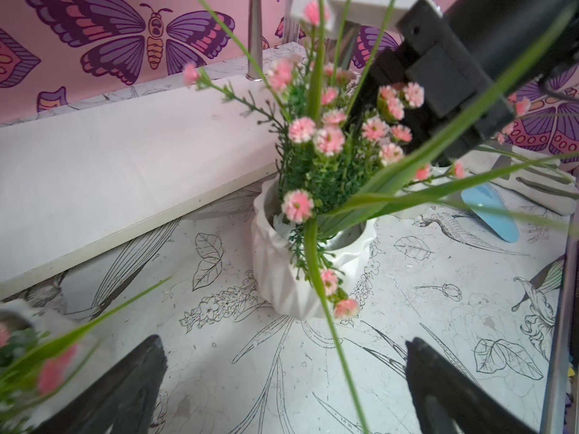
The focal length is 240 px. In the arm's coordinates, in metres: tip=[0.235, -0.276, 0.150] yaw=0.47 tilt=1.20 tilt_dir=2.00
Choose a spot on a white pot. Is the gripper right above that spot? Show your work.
White pot: pixel (288, 293)
Where the gripper would land: (268, 400)
Offset right in the image ≈ 0.009 m
Offset up in the image ≈ 0.056 m
Image right, in the arm's axes = (cos(yaw), sin(yaw)) = (cos(0.47), sin(0.47)) = (0.892, 0.453)
Image up, in the arm's axes = (-sin(yaw), cos(yaw)) = (-0.453, 0.892)
Move = offset right × image right + offset up × image up = 0.009 × (0.892, 0.453) + 0.056 × (-0.453, 0.892) = (-0.017, 0.054) m
Goal = tip + move = (0.235, -0.276) + (-0.017, 0.054) = (0.218, -0.222) m
Length of the move = √((-0.017)² + 0.054²) = 0.057 m
Lined up (within 0.02 m)? 0.057 ≥ 0.02, so no
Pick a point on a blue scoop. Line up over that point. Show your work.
Blue scoop: pixel (482, 196)
Where the gripper would land: (268, 400)
Offset right in the image ≈ 0.292 m
Offset up in the image ≈ 0.221 m
Image right, in the arm's axes = (cos(yaw), sin(yaw)) = (cos(0.47), sin(0.47)) = (0.892, 0.453)
Image up, in the arm's axes = (-sin(yaw), cos(yaw)) = (-0.453, 0.892)
Move = offset right × image right + offset up × image up = 0.292 × (0.892, 0.453) + 0.221 × (-0.453, 0.892) = (0.160, 0.329) m
Goal = tip + move = (0.235, -0.276) + (0.160, 0.329) = (0.395, 0.053) m
Length of the move = √(0.160² + 0.329²) = 0.366 m
Lined up already (within 0.02 m)? 0.366 ≥ 0.02, so no
